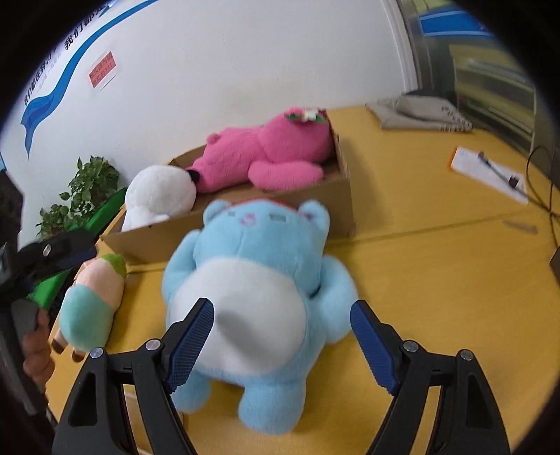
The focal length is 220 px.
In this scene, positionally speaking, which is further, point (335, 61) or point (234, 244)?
point (335, 61)

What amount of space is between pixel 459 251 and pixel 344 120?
60.1 cm

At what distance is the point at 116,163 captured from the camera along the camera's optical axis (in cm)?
97.0

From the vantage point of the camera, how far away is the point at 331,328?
158mm

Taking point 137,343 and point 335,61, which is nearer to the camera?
point 137,343

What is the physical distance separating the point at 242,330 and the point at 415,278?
0.598 ft

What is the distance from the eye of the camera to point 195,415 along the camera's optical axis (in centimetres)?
15.5

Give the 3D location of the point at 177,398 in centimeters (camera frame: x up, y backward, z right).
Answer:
(-11.8, -11.8, -7.8)

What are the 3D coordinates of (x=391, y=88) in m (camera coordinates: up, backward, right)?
(0.670, -0.663, 0.477)

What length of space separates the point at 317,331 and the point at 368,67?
0.978 meters

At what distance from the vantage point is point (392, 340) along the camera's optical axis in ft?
0.251

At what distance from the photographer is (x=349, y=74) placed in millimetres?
656

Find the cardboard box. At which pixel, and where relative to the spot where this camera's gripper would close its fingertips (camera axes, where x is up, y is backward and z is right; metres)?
(334,205), offset (0.078, -0.103, 0.058)

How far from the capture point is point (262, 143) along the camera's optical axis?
36.6cm

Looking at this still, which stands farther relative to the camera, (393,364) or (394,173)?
(394,173)

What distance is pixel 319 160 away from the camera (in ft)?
1.152

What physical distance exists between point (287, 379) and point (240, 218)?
127 millimetres

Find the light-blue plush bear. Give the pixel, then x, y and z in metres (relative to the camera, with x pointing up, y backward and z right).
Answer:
[252, 280], at (-0.025, -0.142, -0.019)

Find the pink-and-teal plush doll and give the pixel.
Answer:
(95,301)

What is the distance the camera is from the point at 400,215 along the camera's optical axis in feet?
0.867
